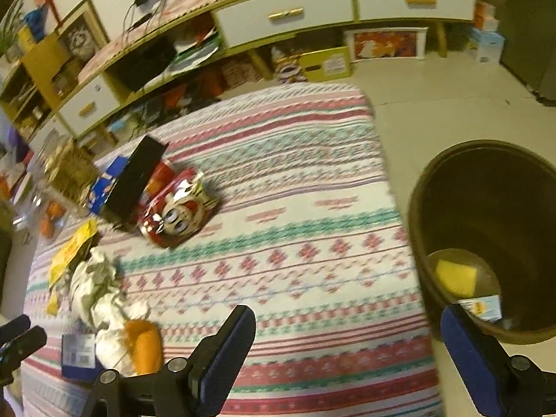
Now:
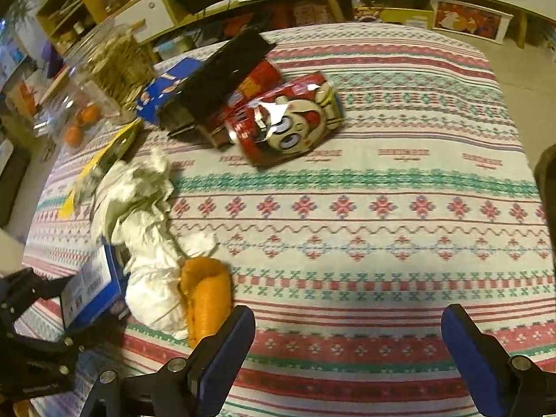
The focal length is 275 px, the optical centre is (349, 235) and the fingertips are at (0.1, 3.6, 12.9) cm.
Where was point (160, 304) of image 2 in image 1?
[114, 354]
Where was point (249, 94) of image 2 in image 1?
[154, 191]
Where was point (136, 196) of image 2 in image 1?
[95, 285]
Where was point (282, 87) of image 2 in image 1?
[171, 184]
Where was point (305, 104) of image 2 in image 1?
[183, 196]
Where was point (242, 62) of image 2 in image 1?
[145, 167]
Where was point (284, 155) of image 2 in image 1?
[182, 237]
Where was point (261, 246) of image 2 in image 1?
[175, 307]
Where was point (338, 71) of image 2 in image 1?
[224, 150]
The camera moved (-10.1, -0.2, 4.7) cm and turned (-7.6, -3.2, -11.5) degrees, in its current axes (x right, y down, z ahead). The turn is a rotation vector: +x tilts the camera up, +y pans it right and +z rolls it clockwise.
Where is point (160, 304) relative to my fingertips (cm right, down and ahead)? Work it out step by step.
Same point in image 1: (114, 354)
Lens distortion: too large to triangulate
Estimated depth ≈ 13.8 cm
Right of the camera ≈ -11.7 cm
Down from the camera ≈ 4.3 cm
Offset = (right, down, depth) − fingertips = (-11.7, 4.3, 13.8) − (0.1, 3.6, 12.9) = (-11.8, 0.7, 0.9) cm
Between the fingers? no
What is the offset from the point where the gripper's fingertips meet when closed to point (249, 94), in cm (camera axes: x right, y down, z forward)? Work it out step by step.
Same point in image 1: (154, 191)
Lens distortion: too large to triangulate
Estimated depth ≈ 19.6 cm
Right of the camera ≈ -8.3 cm
Down from the camera ≈ -11.8 cm
Offset = (right, down, depth) − fingertips = (-8.3, -11.8, 19.6) − (0.1, 3.6, 12.9) = (-8.4, -15.4, 6.7) cm
Between the fingers? no
